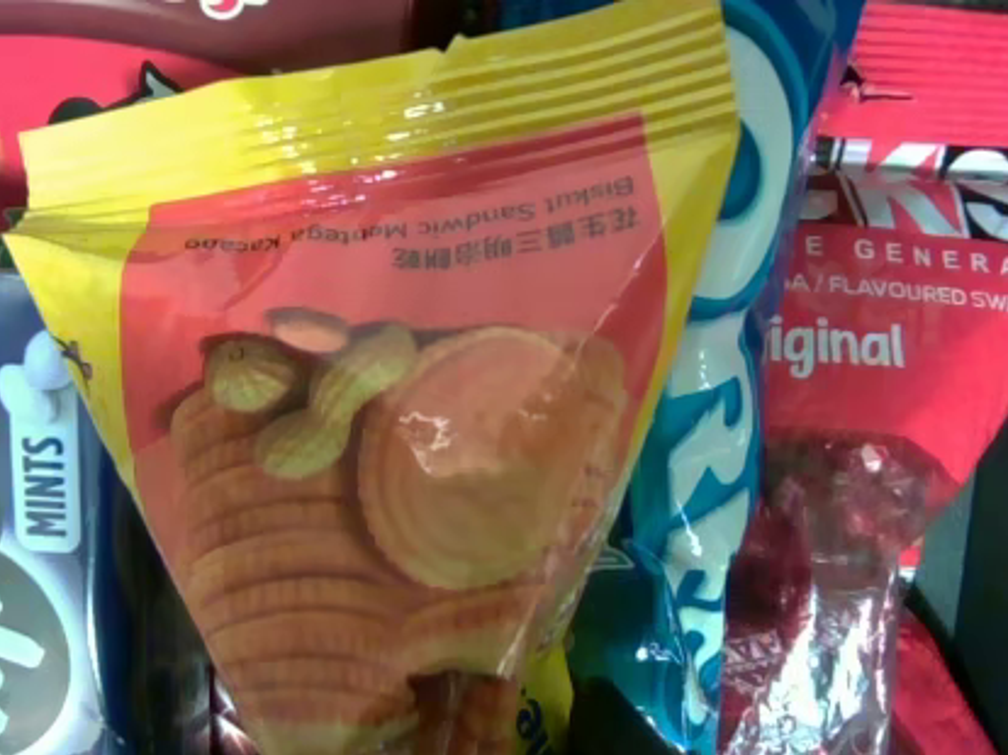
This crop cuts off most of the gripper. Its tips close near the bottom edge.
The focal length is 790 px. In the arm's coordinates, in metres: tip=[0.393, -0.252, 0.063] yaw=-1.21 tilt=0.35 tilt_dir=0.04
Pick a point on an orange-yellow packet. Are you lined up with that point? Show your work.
Orange-yellow packet: at (356, 259)
Going straight down, the gripper lands at: (456, 719)
Gap right in the image ≈ -0.011 m
Gap up in the image ≈ 0.051 m
Image right, in the arm's axes = (cos(yaw), sin(yaw)) = (cos(-1.21), sin(-1.21)) = (0.353, -0.936)
Image up, in the arm's axes = (-sin(yaw), cos(yaw)) = (0.936, 0.353)
Move = gap right × image right + gap up × image up = -0.011 × (0.353, -0.936) + 0.051 × (0.936, 0.353) = (0.044, 0.028) m
Goal = tip + move = (0.393, -0.252) + (0.044, 0.028) = (0.437, -0.224) m
Distance to move = √(0.044² + 0.028²) = 0.052 m
Lined up (within 0.02 m)? 0.052 ≥ 0.02, so no
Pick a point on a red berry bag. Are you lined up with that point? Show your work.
Red berry bag: at (970, 174)
Going straight down, the gripper lands at: (456, 719)
Gap right in the image ≈ 0.089 m
Gap up in the image ≈ 0.073 m
Image right, in the arm's axes = (cos(yaw), sin(yaw)) = (cos(-1.21), sin(-1.21)) = (0.353, -0.936)
Image up, in the arm's axes = (-sin(yaw), cos(yaw)) = (0.936, 0.353)
Move = gap right × image right + gap up × image up = 0.089 × (0.353, -0.936) + 0.073 × (0.936, 0.353) = (0.100, -0.058) m
Goal = tip + move = (0.393, -0.252) + (0.100, -0.058) = (0.493, -0.310) m
Distance to move = √(0.100² + (-0.058)²) = 0.116 m
Lined up (within 0.02 m)? 0.116 ≥ 0.02, so no
